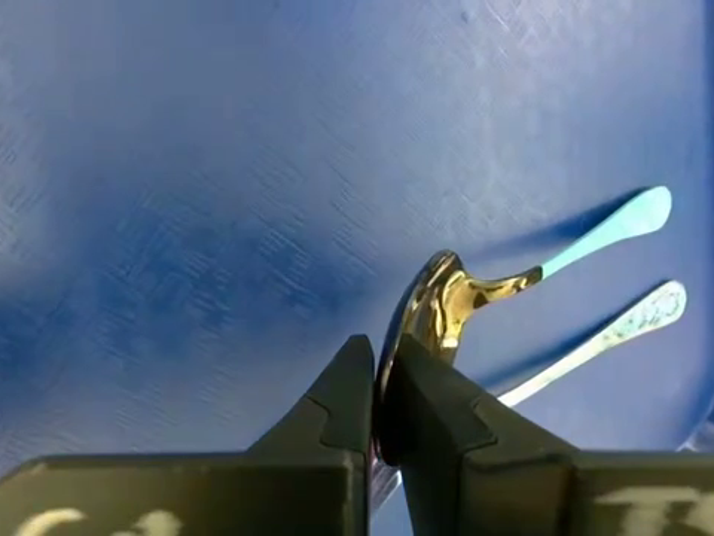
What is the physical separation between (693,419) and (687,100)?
156 mm

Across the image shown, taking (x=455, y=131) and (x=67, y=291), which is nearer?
(x=67, y=291)

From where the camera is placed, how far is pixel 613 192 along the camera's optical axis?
0.204m

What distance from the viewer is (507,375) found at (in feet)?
0.610

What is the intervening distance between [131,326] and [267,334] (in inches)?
1.45

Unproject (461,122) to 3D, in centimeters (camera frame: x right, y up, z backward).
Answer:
(3.5, 4.9, -16.5)

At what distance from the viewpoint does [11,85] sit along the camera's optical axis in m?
0.105

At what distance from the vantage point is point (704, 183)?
235 mm

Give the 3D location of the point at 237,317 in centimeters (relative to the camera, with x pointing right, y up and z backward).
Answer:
(-3.4, -1.4, -13.4)

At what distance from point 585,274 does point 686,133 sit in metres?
0.088

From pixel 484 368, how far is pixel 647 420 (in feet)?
0.359

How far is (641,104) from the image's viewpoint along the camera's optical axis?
20.8 cm

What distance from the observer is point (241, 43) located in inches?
5.06

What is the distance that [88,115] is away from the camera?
0.370 feet

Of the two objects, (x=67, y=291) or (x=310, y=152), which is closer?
(x=67, y=291)

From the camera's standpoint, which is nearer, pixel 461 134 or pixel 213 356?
pixel 213 356

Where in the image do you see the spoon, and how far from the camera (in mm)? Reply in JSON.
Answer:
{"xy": [524, 276], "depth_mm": 177}

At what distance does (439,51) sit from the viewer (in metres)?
0.158
